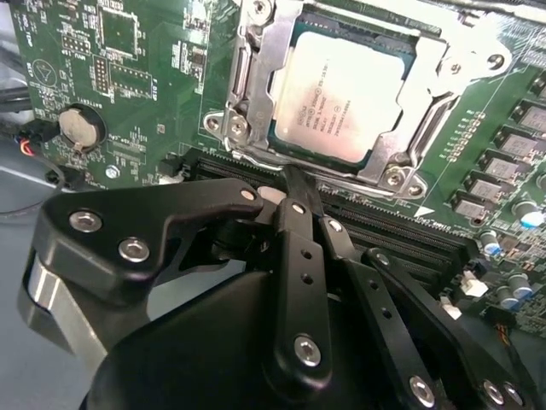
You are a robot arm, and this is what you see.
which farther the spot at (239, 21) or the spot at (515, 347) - the spot at (515, 347)
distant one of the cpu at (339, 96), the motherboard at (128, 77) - the motherboard
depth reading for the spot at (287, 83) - 0.128m
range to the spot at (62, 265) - 0.066m
